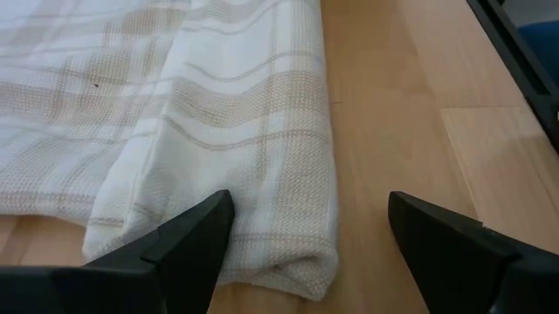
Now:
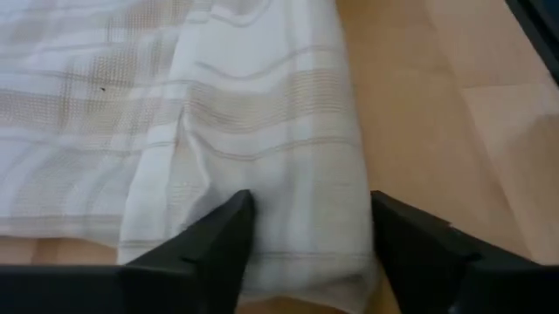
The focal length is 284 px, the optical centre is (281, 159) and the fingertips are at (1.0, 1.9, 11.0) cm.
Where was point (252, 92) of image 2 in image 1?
[234, 91]
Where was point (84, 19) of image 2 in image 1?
[84, 25]
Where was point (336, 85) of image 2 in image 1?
[311, 86]
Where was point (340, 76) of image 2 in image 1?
[315, 78]
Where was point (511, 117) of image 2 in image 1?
[486, 137]
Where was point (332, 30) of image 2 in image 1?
[312, 39]
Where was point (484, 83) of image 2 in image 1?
[461, 104]
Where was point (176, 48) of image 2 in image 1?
[170, 51]
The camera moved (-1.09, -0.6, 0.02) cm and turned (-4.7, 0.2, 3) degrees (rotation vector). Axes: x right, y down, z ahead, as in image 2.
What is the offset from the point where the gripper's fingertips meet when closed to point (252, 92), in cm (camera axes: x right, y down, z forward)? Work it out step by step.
Match in image 1: (234, 91)
Lens distortion: small
Corrected for the turn = (234, 91) rotated by (4.7, -0.2, -3) degrees = (228, 68)
Parallax in x = 228 - 252 = -24 px
Pixels from centre = 228 - 281 = -53 px
Depth = (focal length * move right - pixels from centre * move ahead) / parallax = (284 * (-1.09) - (-53) * 0.02) / (-24) = (-309.56 - (-1.06)) / (-24) = -308.5 / (-24) = 12.9 cm
Right of the camera = (x - centre x) * depth / focal length = (252 - 281) * 12.9 / 284 = -1.3 cm
Down from the camera = (y - centre y) * depth / focal length = (92 - 159) * 12.9 / 284 = -3.0 cm
Offset = (right, down, depth) - fingertips = (-1.3, -3.0, 12.9) - (1.0, 1.9, 11.0) = (-2.3, -4.9, 1.9) cm
Would the fingertips close on that exact spot? no
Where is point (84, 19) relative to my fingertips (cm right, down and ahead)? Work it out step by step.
Match in image 1: (84, 25)
Lens distortion: small
Corrected for the turn = (84, 25) rotated by (4.7, -0.2, -3) degrees = (66, 6)
Parallax in x = 66 - 84 = -18 px
Pixels from centre = 66 - 281 = -215 px
Depth = (focal length * move right - pixels from centre * move ahead) / parallax = (284 * (-1.09) - (-215) * 0.02) / (-18) = (-309.56 - (-4.3)) / (-18) = -305.26 / (-18) = 17.0 cm
Right of the camera: about -12.0 cm
Down from the camera: about -8.5 cm
Offset = (right, down, depth) - fingertips = (-12.0, -8.5, 17.0) - (1.0, 1.9, 11.0) = (-13.0, -10.4, 6.0) cm
Would the fingertips close on that exact spot? no
